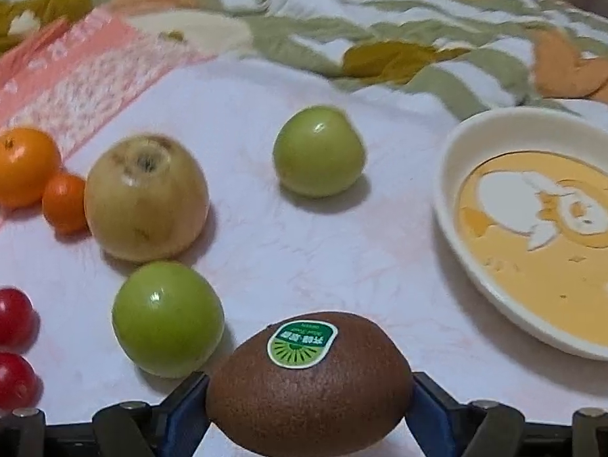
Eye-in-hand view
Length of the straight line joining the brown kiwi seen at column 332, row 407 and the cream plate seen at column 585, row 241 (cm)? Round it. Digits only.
24
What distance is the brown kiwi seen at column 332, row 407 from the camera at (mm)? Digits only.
117
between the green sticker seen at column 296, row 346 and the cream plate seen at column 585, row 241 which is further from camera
cream plate
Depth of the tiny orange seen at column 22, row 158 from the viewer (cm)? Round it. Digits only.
28
